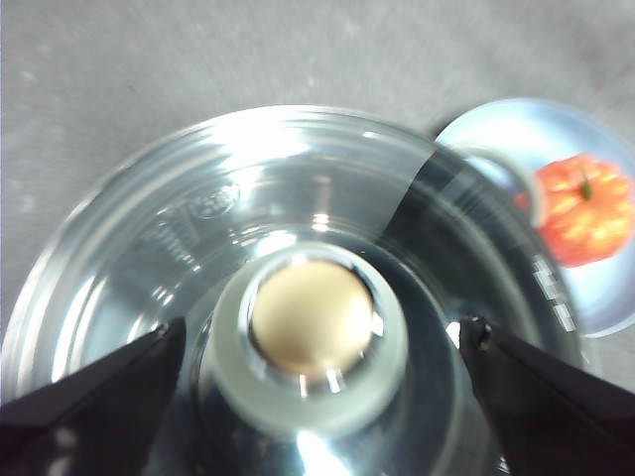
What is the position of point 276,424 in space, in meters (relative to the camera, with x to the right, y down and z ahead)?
(-0.015, 0.057, 0.139)

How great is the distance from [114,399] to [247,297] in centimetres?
5.4

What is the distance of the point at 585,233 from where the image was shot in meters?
0.313

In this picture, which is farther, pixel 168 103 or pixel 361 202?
pixel 168 103

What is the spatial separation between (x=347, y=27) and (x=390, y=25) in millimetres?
42

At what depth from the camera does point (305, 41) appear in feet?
1.380

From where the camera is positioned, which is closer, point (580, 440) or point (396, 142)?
point (580, 440)

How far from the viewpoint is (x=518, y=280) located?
0.207m

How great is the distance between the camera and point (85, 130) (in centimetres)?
37.3

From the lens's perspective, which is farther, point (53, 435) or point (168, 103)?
point (168, 103)

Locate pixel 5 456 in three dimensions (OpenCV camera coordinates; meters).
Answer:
(-0.047, 0.032, 0.066)

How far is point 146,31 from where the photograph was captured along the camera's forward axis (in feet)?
1.353

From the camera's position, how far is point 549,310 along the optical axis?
19.8cm

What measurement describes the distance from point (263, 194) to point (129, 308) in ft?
0.288

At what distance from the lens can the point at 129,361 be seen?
3.93 inches

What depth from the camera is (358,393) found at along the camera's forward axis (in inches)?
5.55

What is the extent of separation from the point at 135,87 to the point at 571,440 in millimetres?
407

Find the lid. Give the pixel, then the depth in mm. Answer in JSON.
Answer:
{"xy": [199, 258], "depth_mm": 248}
